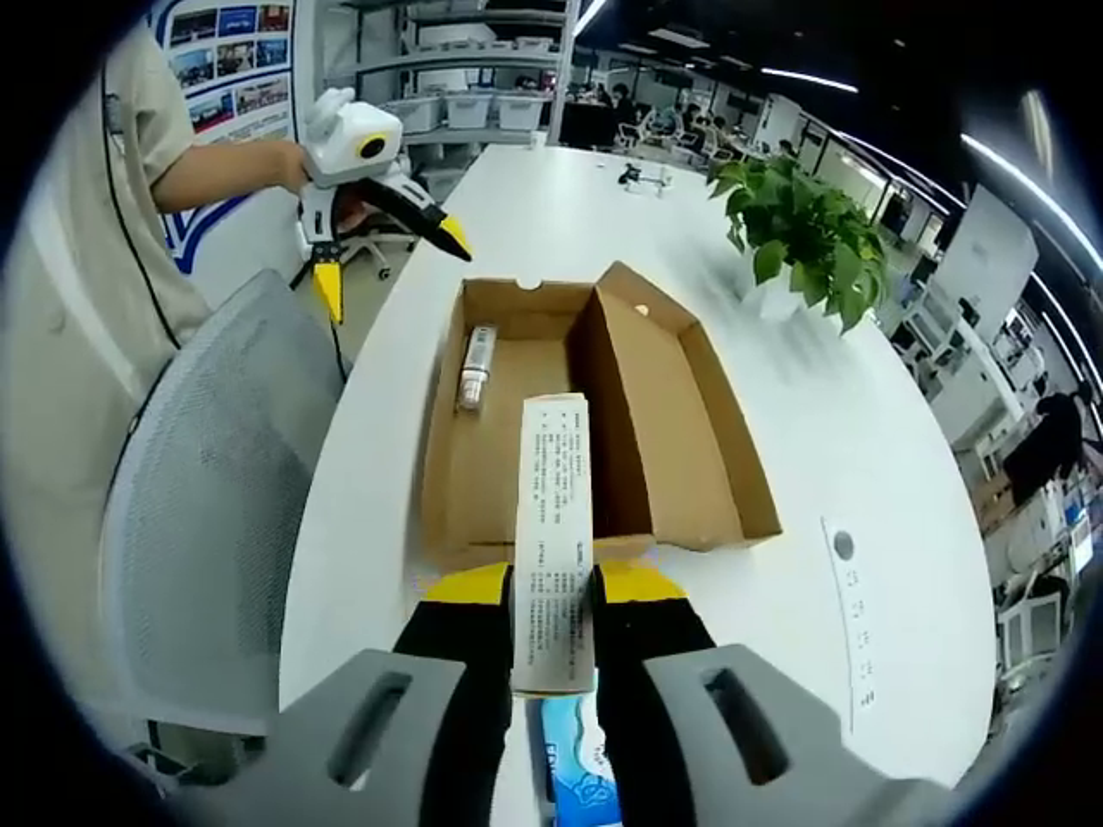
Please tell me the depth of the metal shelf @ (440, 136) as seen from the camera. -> roughly 1694 millimetres
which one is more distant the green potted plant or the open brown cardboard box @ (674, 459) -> the green potted plant
